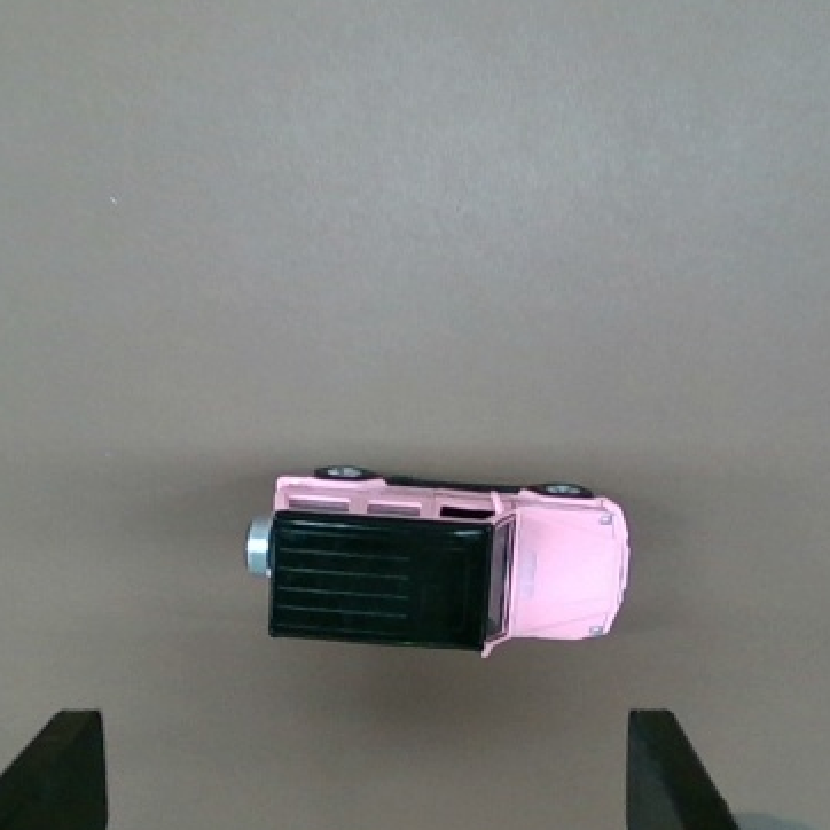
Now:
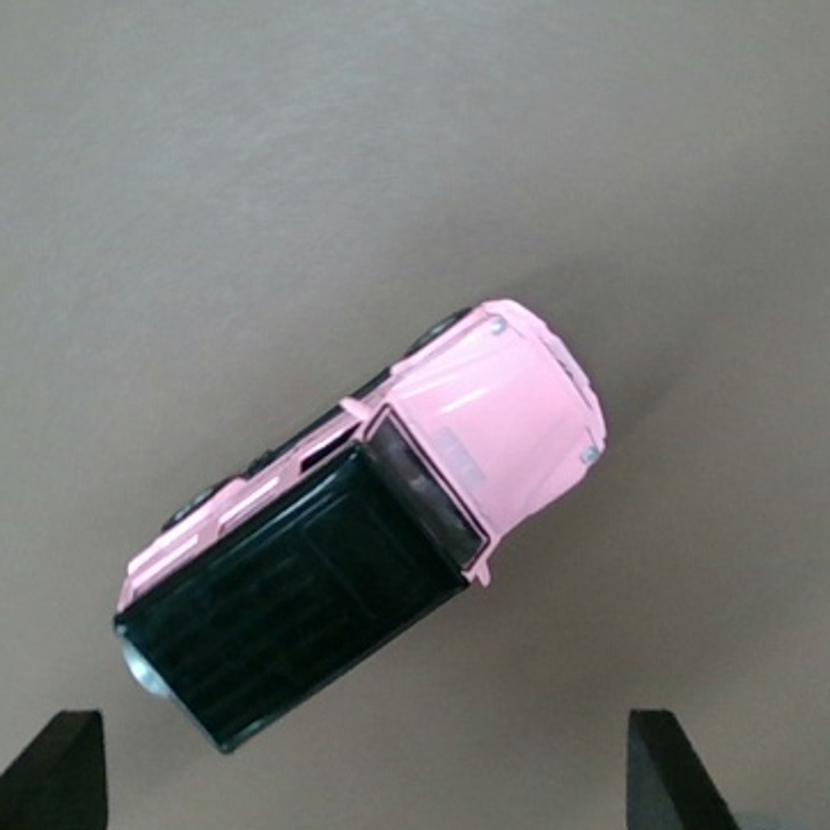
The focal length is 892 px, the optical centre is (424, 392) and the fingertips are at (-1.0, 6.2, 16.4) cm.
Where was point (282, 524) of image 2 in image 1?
[414, 536]
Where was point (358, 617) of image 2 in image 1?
[411, 621]
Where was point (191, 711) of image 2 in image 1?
[273, 598]
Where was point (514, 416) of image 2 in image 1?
[575, 576]
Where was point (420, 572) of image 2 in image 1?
[464, 622]
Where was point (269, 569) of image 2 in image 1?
[387, 555]
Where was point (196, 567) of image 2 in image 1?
[344, 519]
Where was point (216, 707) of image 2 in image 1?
[290, 607]
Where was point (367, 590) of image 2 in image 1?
[430, 610]
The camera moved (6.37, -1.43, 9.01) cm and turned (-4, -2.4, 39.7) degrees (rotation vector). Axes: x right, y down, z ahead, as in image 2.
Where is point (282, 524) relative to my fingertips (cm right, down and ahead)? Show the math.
In image 1: (414, 536)
Lens distortion: small
Without the rotation = (414, 536) rotated by (4, 2.4, -39.7) degrees = (522, 439)
Parallax in x = 522 − 282 = 240 px
Pixels from centre = 522 − 424 = 98 px
Depth = (focal length × move right − pixels from centre × move ahead) ÷ parallax = (892 × 6.37 − 98 × 9.01) ÷ 240 = (5682.04 − 882.98) ÷ 240 = 4799.06 ÷ 240 = 20.0 cm
Right of the camera = (x − centre x) × depth ÷ focal length = (282 − 424) × 20.0 ÷ 892 = -3.2 cm
Down from the camera = (y − centre y) × depth ÷ focal length = (524 − 392) × 20.0 ÷ 892 = 3.0 cm
From the fingertips = (right, down, depth) − fingertips = (-3.2, 3.0, 20.0) − (-1.0, 6.2, 16.4) = (-2.2, -3.2, 3.6) cm
Would closing now pinch that exact spot? no
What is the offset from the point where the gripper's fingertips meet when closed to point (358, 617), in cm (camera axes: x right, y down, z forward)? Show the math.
In image 1: (411, 621)
Lens distortion: small
Without the rotation = (411, 621) rotated by (4, 2.4, -39.7) degrees = (573, 505)
Parallax in x = 573 − 358 = 215 px
Pixels from centre = 573 − 424 = 149 px
Depth = (focal length × move right − pixels from centre × move ahead) ÷ parallax = (892 × 6.37 − 149 × 9.01) ÷ 215 = (5682.04 − 1342.49) ÷ 215 = 4339.55 ÷ 215 = 20.2 cm
Right of the camera = (x − centre x) × depth ÷ focal length = (358 − 424) × 20.2 ÷ 892 = -1.5 cm
Down from the camera = (y − centre y) × depth ÷ focal length = (617 − 392) × 20.2 ÷ 892 = 5.1 cm
From the fingertips = (right, down, depth) − fingertips = (-1.5, 5.1, 20.2) − (-1.0, 6.2, 16.4) = (-0.5, -1.1, 3.8) cm
Would closing now pinch that exact spot? no
